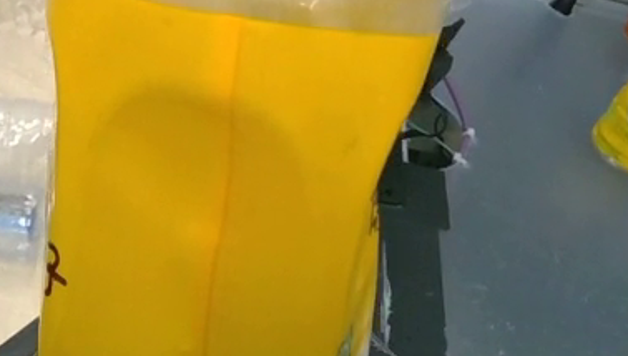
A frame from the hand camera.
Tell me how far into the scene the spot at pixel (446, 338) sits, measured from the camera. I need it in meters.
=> 0.569 meters
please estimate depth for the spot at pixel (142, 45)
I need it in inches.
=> 2.6 inches
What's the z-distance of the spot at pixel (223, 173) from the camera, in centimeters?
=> 6.9 centimeters
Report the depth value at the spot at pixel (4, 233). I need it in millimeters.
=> 494 millimeters
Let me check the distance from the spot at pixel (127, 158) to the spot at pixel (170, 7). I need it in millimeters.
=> 15 millimeters
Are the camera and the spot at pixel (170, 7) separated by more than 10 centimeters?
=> no
